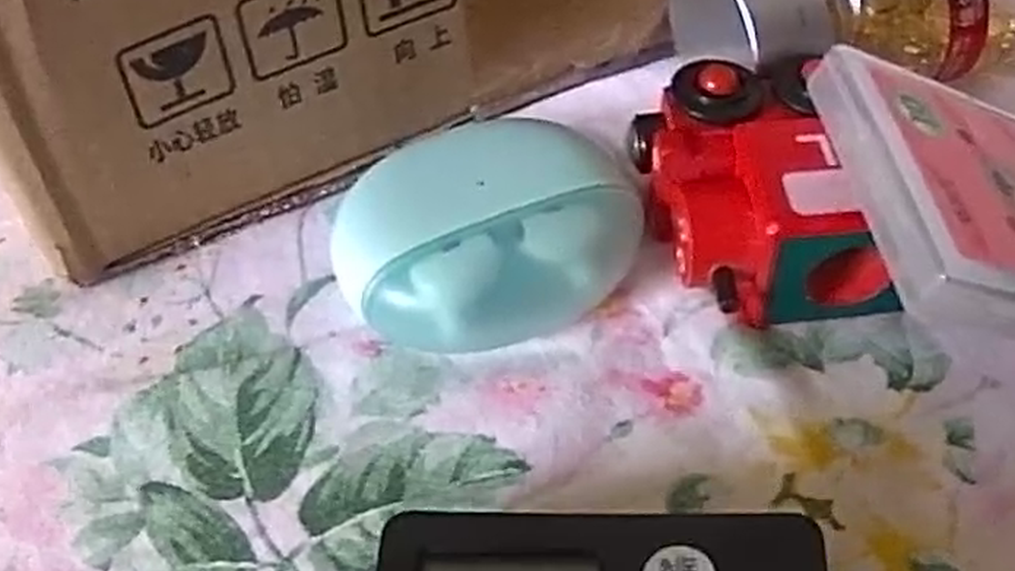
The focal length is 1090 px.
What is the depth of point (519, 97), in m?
0.242
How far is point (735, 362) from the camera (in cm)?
20.3
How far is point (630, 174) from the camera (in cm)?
22.5
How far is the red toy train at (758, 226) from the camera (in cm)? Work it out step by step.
Actual size ≈ 5.5 cm
Opposite edges: (696, 62), (794, 320)
Size in pixels = √((794 - 696)² + (320 - 62)²) = 276 px
Depth = focal length · actual size / size in pixels = 1090 · 5.5 / 276 = 21.7 cm
